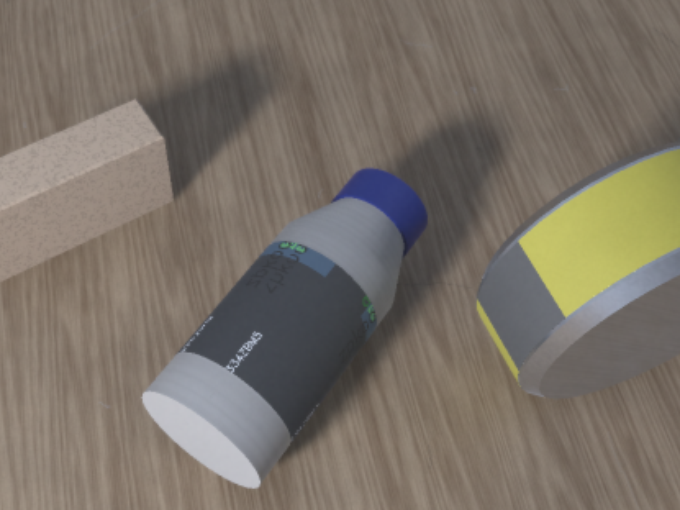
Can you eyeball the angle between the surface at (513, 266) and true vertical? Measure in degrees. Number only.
24
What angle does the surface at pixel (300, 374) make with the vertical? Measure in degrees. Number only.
44
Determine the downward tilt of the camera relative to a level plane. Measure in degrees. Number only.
57
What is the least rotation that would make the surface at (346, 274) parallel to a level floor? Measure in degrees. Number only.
25
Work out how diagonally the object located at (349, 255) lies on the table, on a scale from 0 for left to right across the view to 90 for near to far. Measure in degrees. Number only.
57
